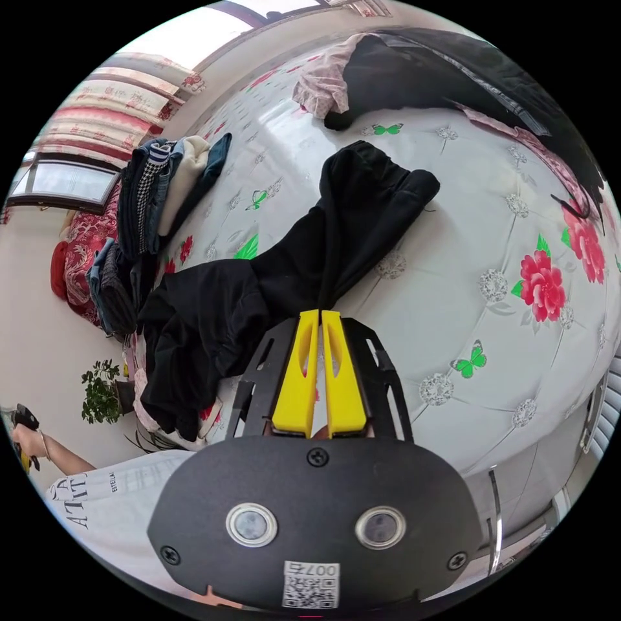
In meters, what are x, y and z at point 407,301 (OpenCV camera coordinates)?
(0.136, -0.022, 0.236)

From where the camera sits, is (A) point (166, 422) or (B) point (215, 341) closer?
(B) point (215, 341)

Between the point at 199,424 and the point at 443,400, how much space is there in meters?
0.71

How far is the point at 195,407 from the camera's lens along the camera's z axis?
1.541ft

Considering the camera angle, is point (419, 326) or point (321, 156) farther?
point (321, 156)

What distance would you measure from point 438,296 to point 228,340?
0.39m

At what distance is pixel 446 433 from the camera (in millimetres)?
189

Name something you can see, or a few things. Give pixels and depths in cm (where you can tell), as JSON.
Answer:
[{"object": "black pants", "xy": [285, 277]}, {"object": "white quilted bedspread", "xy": [465, 258], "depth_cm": 19.6}]

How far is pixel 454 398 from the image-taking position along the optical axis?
0.19 meters

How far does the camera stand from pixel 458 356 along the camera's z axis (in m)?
0.20

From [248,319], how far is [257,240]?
0.617 feet

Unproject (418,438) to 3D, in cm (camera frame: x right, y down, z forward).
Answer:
(15.9, 18.1, 20.8)

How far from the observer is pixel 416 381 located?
222 millimetres

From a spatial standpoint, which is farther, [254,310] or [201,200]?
[201,200]

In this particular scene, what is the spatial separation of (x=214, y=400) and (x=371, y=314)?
49.1 centimetres

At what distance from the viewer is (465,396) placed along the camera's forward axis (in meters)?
0.18

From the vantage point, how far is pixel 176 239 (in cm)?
67.5

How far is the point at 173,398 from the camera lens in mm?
428
